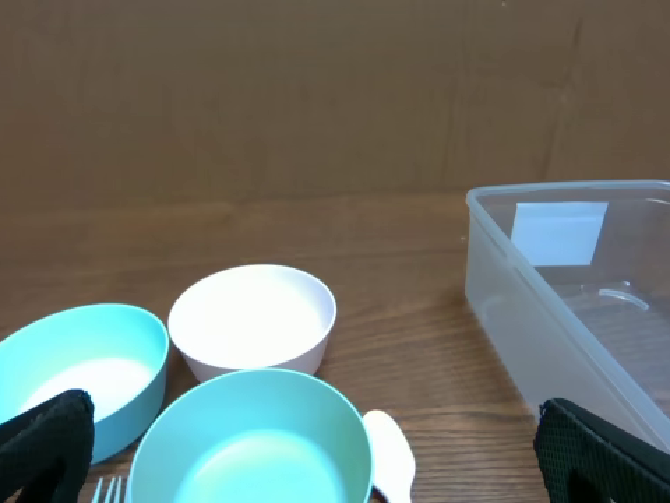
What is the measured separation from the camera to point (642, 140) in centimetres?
63.2

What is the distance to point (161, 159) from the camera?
0.569 metres

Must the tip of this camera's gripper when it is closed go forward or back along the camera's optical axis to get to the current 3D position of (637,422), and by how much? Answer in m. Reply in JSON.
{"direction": "forward", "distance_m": 0.098}

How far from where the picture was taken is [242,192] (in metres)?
0.603

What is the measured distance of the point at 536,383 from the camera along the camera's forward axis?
0.292 metres

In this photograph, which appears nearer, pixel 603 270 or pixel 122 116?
pixel 603 270

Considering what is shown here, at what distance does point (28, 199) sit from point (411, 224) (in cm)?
49.4

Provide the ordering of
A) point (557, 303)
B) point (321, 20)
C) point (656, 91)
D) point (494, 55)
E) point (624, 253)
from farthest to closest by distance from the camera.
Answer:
point (656, 91) > point (494, 55) > point (321, 20) > point (624, 253) > point (557, 303)

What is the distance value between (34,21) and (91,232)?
237 mm

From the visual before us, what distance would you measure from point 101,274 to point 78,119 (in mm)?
211

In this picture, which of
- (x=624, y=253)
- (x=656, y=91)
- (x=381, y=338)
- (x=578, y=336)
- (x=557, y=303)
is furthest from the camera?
(x=656, y=91)

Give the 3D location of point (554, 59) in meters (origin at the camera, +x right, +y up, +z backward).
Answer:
(0.270, 0.236, -0.565)

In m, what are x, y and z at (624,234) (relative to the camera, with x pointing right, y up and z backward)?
(0.257, 0.015, -0.409)

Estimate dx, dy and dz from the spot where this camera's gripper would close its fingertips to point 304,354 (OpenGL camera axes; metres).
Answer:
(-0.015, -0.033, -0.202)

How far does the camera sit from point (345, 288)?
0.432 meters

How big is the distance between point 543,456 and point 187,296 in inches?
11.66

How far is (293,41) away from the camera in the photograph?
51.9 cm

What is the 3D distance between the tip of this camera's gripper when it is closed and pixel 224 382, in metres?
0.184

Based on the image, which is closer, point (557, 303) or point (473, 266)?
point (557, 303)

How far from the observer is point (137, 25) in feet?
1.613

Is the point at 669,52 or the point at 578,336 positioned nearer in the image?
the point at 578,336

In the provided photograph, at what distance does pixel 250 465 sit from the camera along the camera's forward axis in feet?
0.867

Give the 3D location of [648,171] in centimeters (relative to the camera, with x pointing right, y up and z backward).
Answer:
(44.5, 11.4, -65.6)

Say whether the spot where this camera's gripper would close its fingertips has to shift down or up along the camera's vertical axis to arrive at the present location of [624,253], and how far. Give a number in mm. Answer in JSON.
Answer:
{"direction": "up", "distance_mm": 32}

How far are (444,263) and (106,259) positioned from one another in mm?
360

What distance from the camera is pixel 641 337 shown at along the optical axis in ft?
1.214

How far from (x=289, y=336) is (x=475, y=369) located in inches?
5.72
